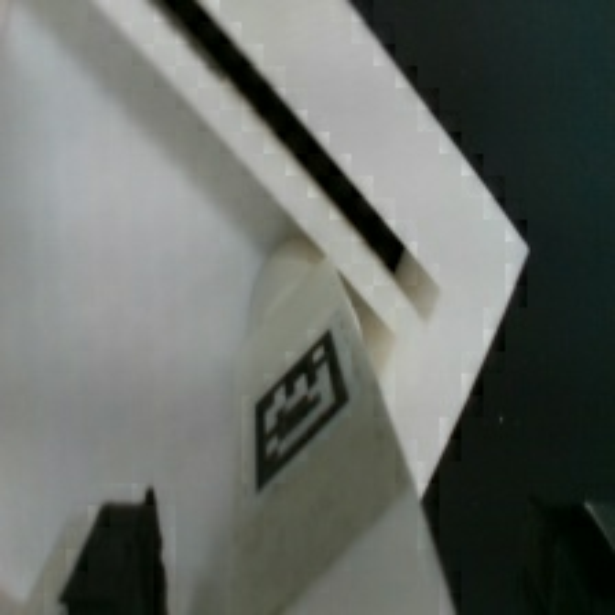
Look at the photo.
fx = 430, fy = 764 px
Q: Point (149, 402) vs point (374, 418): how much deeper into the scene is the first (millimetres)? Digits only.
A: 75
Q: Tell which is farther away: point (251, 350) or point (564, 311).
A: point (564, 311)
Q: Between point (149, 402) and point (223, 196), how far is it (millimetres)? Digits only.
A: 48
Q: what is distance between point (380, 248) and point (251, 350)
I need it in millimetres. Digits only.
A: 54
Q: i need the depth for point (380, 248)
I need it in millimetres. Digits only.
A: 151
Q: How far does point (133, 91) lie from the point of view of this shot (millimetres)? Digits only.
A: 131
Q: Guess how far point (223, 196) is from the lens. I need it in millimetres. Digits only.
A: 141
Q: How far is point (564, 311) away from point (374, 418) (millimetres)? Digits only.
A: 130
